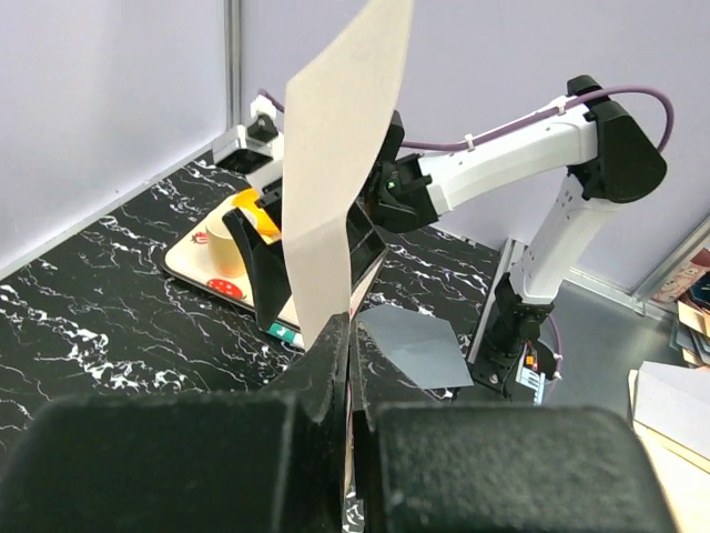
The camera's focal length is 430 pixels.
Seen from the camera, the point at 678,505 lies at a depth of 60.1 centimetres.
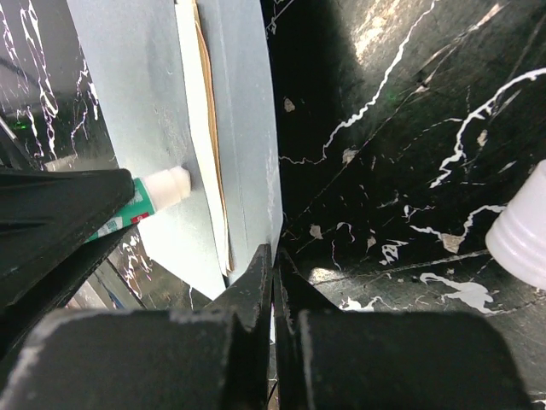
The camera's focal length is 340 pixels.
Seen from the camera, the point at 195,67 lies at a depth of 13.0 centimetres.
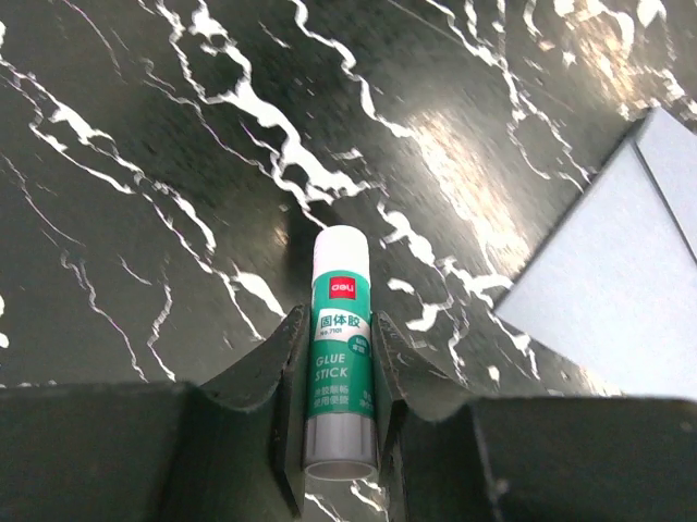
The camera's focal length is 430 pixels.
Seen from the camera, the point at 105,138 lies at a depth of 17.0 centimetres.
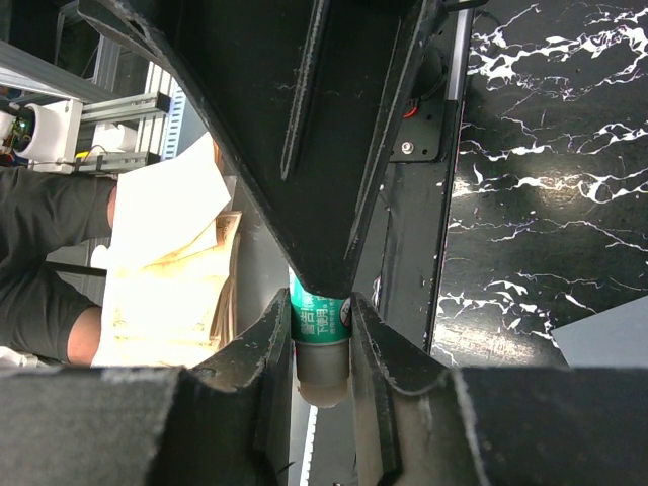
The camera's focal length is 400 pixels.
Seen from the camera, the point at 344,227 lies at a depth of 10.3 centimetres.
